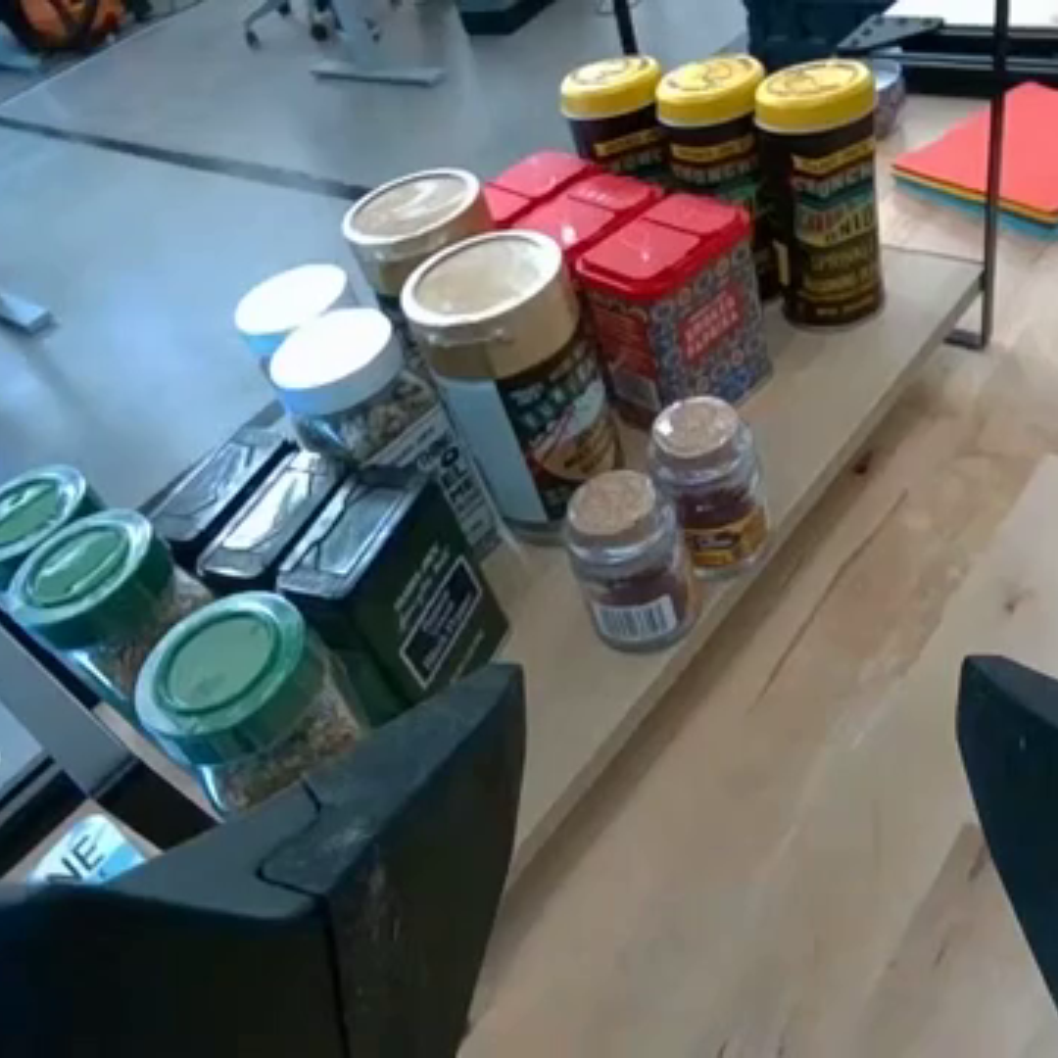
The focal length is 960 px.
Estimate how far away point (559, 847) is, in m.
0.346
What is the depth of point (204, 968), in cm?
4.5
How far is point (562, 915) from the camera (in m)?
0.329
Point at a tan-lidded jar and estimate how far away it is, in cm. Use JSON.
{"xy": [492, 307], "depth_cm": 31.3}
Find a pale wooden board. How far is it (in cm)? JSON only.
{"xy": [844, 368], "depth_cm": 42.8}
